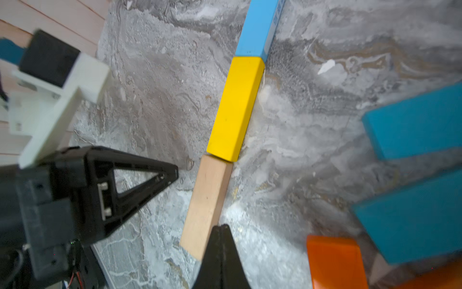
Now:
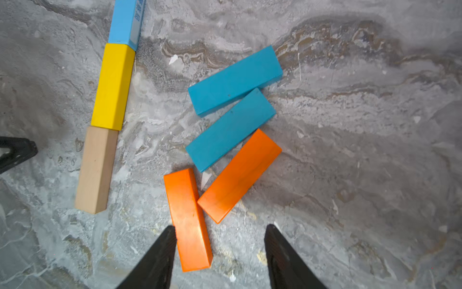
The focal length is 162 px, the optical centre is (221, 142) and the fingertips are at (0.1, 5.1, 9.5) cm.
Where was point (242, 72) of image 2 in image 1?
out of view
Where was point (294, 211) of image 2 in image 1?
out of view
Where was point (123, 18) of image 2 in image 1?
[258, 25]
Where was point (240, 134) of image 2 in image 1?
out of view
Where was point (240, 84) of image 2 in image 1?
out of view
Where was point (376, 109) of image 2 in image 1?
out of view
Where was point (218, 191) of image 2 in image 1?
out of view
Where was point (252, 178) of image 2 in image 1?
out of view
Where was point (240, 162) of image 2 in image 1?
out of view
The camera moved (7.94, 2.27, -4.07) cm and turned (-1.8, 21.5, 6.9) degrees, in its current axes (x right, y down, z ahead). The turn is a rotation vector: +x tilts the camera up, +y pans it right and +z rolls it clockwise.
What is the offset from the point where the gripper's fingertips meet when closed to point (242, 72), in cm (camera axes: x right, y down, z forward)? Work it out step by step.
Same point in image 1: out of view, so can't triangulate
Depth by eye ≈ 15.7 cm
Right of the camera ≈ 2.1 cm
Down from the camera ≈ -6.3 cm
From the fingertips = (right, down, depth) - fingertips = (2.1, -6.3, 15.7) - (0.1, 5.1, 9.5) = (2.0, -11.4, 6.2) cm
Between the fingers? no
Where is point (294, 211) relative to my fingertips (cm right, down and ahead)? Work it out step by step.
Same point in image 1: out of view, so can't triangulate
Depth by eye ≈ 15.4 cm
Right of the camera ≈ 6.9 cm
Down from the camera ≈ 6.2 cm
From the fingertips = (right, down, depth) - fingertips = (6.9, 6.2, 15.4) - (0.1, 5.1, 9.5) = (6.8, 1.1, 5.9) cm
Between the fingers? no
